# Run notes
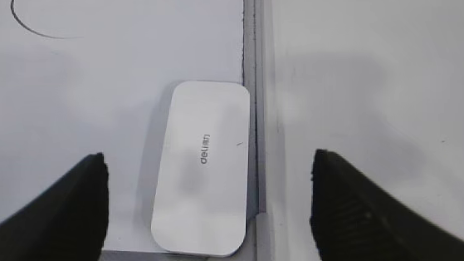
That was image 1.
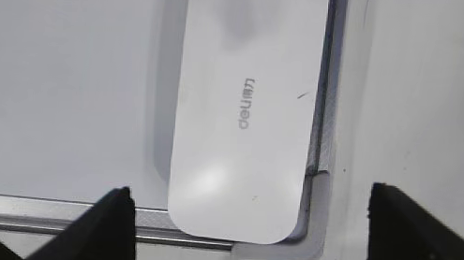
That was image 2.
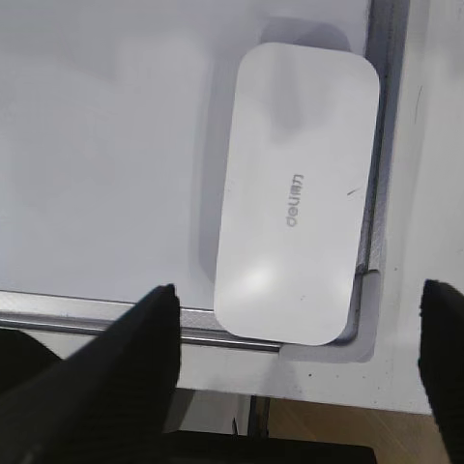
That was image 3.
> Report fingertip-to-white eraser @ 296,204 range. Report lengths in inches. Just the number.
3.5
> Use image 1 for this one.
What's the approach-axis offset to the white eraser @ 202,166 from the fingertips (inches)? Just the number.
5.3
